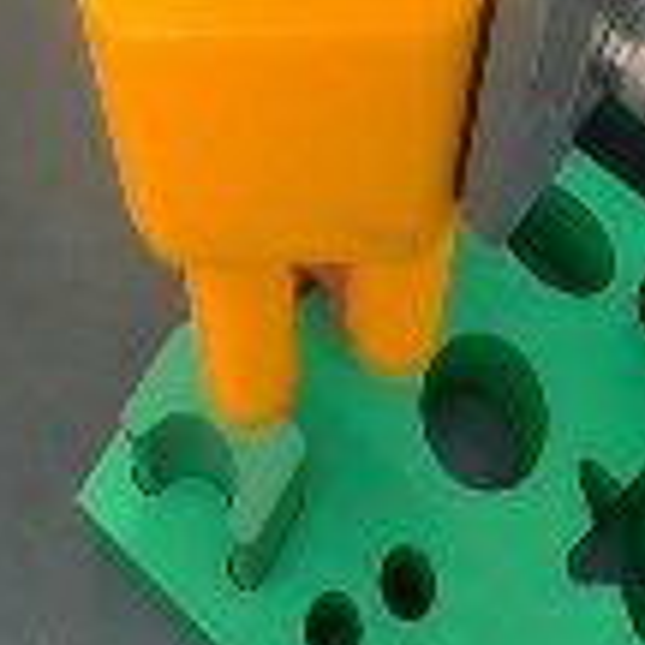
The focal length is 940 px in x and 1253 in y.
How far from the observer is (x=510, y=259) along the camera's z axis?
0.42 meters

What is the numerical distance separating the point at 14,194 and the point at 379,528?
233 millimetres

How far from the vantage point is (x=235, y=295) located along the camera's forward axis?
0.16 metres

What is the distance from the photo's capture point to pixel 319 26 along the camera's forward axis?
107mm

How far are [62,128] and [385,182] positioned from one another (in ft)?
1.30

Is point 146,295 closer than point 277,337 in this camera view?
No

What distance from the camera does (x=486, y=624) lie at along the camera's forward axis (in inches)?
14.49

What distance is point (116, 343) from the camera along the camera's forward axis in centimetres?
45.1

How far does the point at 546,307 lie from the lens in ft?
1.35

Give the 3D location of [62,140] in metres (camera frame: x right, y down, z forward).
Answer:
(-0.138, -0.073, 0.486)

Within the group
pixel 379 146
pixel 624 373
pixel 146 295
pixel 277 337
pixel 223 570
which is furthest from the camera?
pixel 146 295

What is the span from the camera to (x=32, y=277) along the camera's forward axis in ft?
1.51

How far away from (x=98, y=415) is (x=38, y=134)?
0.412 feet

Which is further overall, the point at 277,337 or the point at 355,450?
the point at 355,450

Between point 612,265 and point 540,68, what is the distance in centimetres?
33.0

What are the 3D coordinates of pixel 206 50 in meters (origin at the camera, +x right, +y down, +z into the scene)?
(-0.014, -0.024, 0.108)

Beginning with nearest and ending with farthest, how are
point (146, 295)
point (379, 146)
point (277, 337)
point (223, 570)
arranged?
point (379, 146) < point (277, 337) < point (223, 570) < point (146, 295)

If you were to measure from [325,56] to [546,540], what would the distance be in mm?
297

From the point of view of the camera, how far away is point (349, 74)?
11.1 centimetres

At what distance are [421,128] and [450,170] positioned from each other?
12mm

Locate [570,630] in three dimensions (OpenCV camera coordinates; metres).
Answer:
(0.094, 0.087, 0.369)

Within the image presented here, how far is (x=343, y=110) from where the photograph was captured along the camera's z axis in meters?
0.12

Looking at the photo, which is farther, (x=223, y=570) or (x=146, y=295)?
(x=146, y=295)
